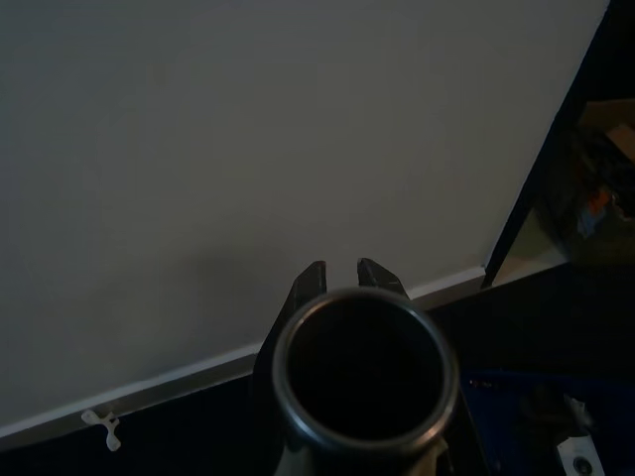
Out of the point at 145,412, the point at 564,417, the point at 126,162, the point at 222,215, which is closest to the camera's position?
the point at 126,162

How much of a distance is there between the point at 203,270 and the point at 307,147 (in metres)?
0.21

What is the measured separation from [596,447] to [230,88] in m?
0.75

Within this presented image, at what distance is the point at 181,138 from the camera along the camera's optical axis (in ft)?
1.04

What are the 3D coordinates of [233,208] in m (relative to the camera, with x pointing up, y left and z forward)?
(0.031, 0.085, 0.402)

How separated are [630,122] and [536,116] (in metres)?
0.57

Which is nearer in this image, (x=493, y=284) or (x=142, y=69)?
(x=142, y=69)

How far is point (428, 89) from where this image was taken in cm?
34.2

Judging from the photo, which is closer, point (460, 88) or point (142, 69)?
point (142, 69)

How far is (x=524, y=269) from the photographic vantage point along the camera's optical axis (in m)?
0.81

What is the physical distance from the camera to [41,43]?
23.3 centimetres

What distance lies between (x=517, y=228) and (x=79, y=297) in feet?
2.06

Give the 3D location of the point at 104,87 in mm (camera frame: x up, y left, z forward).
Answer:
(103, 144, 265)

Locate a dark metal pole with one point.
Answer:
[362,380]

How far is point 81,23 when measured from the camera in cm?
23.0

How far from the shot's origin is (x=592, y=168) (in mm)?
736

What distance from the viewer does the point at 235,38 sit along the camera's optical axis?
10.28 inches

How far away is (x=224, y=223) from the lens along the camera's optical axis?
16.40 inches
